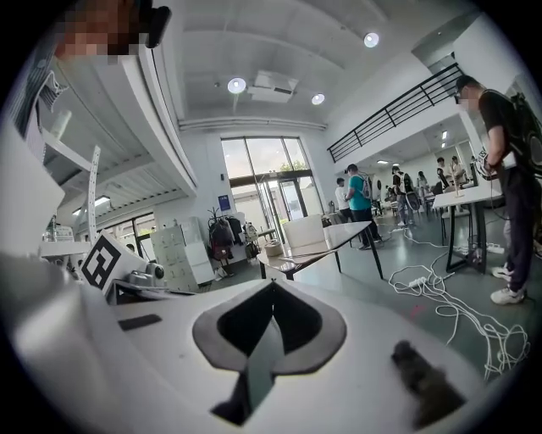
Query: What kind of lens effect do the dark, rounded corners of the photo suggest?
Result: A wide-angle fisheye effect
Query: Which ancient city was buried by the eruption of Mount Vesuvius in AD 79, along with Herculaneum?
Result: Pompeii
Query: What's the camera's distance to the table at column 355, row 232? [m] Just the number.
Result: 1.03
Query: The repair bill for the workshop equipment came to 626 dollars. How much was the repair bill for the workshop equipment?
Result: The repair bill was 626 dollars.
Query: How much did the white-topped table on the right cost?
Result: The photo can't tell us what that table cost.
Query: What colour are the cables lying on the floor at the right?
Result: The cables on the floor are white.
